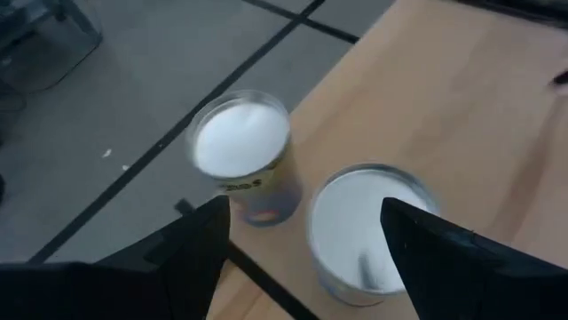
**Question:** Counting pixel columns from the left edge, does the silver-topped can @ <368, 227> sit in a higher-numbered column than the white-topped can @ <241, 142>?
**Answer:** yes

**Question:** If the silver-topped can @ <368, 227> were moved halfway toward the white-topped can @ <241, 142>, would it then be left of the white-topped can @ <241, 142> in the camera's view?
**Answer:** no

